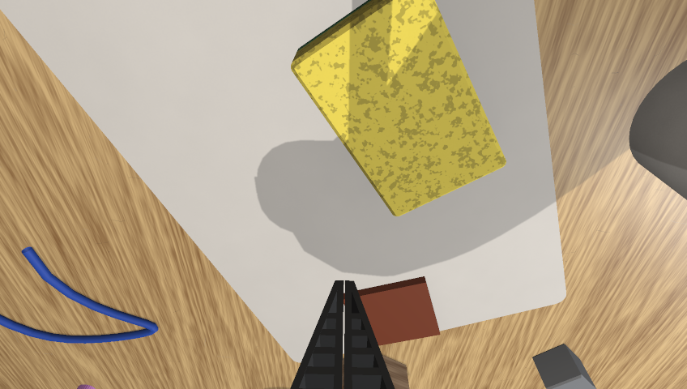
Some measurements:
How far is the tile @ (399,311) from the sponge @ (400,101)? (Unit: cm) approximately 18.6 cm
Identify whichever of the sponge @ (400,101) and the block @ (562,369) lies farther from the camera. the block
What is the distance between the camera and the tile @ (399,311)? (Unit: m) approximately 0.301 m
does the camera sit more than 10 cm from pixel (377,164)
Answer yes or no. yes
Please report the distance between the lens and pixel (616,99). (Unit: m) approximately 0.209 m
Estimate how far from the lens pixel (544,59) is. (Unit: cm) approximately 19.7 cm
